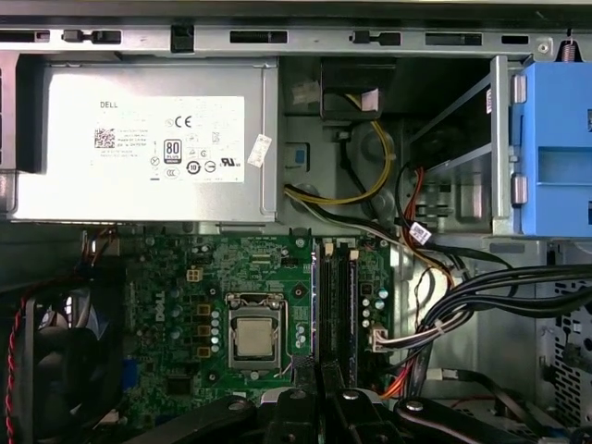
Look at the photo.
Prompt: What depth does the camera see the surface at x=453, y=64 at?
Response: Depth: 18.4cm.

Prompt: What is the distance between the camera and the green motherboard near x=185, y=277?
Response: Maybe 32.0cm.

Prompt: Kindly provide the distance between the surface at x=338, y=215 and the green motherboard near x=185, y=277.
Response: Around 14.3cm.

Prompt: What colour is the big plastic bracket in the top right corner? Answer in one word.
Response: Blue

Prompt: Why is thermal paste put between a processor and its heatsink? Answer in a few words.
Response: To help heat transfer between them.

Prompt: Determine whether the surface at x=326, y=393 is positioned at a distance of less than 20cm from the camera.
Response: yes

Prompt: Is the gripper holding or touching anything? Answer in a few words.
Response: It's hard to tell from this view.

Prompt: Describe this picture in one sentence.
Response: A robot gripper reaches in from the bottom edge over the inside of an open desktop computer, with a power supply, a circuit board, a fan and bundles of cables in view.

